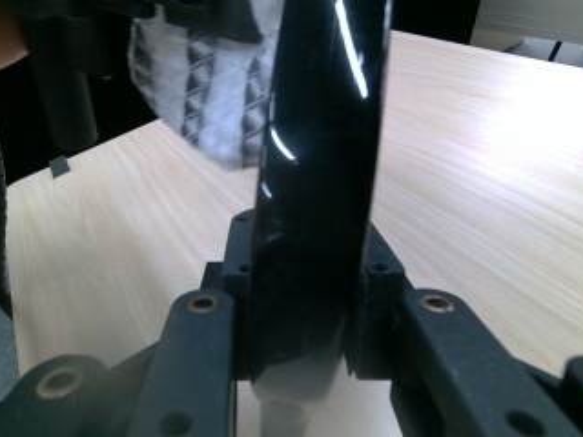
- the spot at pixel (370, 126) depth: 62mm
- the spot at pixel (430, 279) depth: 271mm
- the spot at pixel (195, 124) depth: 155mm
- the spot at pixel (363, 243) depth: 68mm
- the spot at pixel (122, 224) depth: 361mm
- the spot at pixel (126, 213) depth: 372mm
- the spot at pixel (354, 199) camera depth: 65mm
